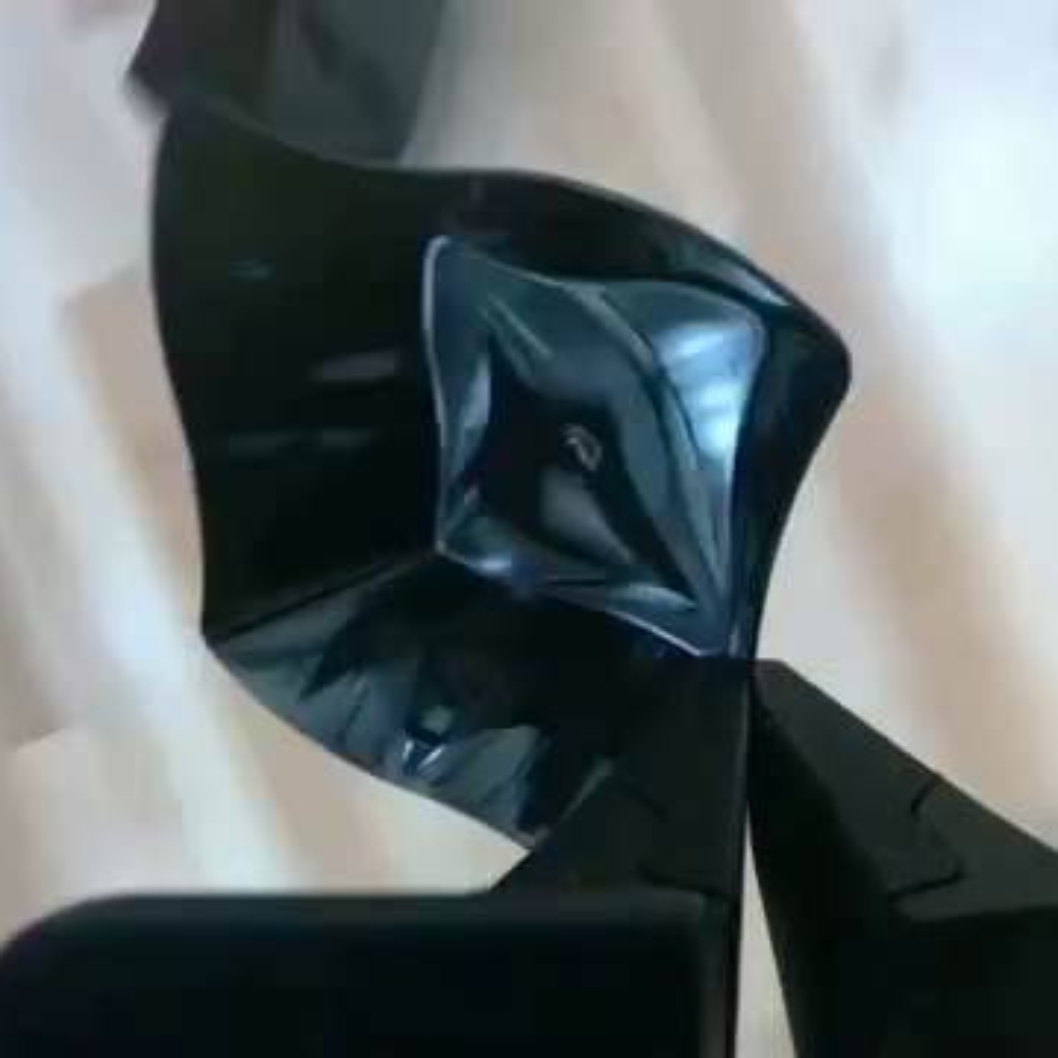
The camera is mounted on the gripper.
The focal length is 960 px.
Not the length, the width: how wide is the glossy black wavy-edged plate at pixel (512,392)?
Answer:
8.4 cm
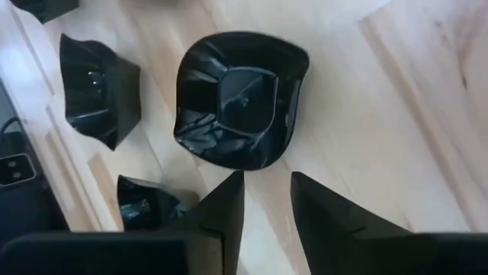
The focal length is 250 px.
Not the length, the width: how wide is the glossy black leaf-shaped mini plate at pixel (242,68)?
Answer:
8.1 cm
